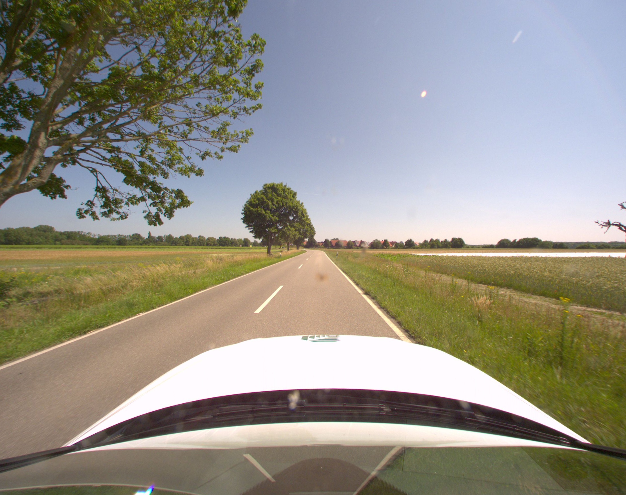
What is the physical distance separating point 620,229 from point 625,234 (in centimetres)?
149

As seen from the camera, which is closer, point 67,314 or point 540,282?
point 67,314

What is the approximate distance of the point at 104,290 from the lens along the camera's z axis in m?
7.32

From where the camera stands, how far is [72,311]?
598 cm

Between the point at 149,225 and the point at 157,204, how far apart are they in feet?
5.03

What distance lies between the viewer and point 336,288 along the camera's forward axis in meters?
8.73

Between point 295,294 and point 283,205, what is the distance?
1069 inches

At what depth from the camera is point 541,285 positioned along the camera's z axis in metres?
8.88

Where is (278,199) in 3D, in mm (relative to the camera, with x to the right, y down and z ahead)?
(-5482, -6530, 33355)

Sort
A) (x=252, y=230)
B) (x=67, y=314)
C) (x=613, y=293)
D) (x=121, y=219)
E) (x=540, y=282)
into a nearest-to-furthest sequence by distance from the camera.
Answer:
(x=67, y=314), (x=613, y=293), (x=540, y=282), (x=121, y=219), (x=252, y=230)

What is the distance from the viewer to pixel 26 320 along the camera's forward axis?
5155 millimetres

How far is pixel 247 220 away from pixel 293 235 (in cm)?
2804

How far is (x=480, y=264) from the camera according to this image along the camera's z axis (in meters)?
13.5

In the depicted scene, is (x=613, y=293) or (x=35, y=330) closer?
(x=35, y=330)

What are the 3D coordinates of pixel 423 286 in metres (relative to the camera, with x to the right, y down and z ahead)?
(3.71, 1.38, 8.18)

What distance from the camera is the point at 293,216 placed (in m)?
37.3

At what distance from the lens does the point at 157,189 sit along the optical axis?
9.73 meters

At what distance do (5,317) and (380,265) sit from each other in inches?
598

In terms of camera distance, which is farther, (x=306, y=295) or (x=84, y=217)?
(x=84, y=217)

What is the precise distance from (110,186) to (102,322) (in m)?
7.82

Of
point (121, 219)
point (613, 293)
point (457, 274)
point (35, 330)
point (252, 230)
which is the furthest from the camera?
point (252, 230)

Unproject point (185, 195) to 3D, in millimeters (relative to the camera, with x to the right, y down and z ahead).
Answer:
(-6377, -2402, 11355)

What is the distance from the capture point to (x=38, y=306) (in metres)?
5.46
